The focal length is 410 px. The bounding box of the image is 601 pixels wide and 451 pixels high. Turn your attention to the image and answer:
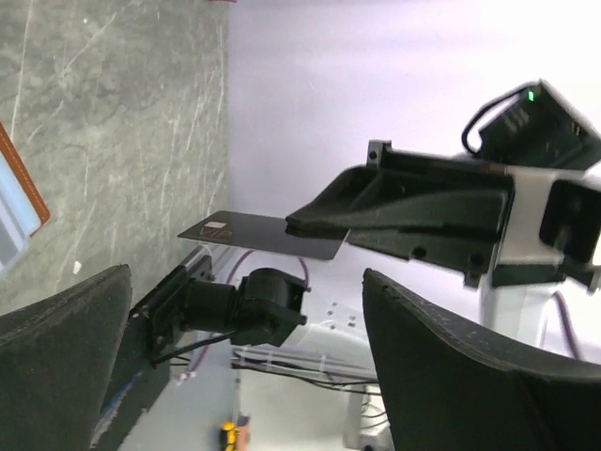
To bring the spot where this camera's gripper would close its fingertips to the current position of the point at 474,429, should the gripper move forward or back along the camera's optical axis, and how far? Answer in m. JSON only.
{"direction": "back", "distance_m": 0.074}

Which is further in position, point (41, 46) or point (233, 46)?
point (233, 46)

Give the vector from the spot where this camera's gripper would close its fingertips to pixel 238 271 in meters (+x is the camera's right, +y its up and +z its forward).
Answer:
(-0.102, -0.071, 0.641)

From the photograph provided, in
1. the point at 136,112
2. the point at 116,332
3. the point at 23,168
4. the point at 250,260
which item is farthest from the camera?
the point at 250,260

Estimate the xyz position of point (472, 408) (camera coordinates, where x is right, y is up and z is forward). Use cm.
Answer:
(3.0, -3.2, 7.4)

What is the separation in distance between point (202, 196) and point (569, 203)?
17.45 inches

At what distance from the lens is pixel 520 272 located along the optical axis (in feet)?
1.145

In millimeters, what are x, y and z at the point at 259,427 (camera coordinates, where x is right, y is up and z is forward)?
(-113, -554, 1095)

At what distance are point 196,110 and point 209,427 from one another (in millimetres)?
533

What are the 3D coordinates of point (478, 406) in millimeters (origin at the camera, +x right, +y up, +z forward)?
(31, -31, 73)

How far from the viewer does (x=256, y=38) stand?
68.8 cm

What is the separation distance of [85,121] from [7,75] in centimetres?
7.6

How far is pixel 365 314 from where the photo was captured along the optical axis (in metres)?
0.145

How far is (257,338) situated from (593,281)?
0.335m

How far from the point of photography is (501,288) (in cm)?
38.2

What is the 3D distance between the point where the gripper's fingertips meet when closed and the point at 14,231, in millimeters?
160

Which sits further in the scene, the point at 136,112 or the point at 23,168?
the point at 136,112

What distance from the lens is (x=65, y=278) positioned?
0.280 meters

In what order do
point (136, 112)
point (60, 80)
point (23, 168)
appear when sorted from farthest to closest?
1. point (136, 112)
2. point (60, 80)
3. point (23, 168)

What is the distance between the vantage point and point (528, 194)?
0.806ft

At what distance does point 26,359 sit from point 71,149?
0.241 m

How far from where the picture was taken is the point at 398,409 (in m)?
0.111

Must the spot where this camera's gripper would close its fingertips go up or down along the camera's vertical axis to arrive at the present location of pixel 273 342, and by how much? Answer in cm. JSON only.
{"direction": "down", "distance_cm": 12.2}

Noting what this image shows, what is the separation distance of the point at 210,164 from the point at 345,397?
0.574 metres

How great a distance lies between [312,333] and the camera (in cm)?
47.3

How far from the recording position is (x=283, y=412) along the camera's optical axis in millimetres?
1075

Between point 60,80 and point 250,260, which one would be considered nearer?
point 60,80
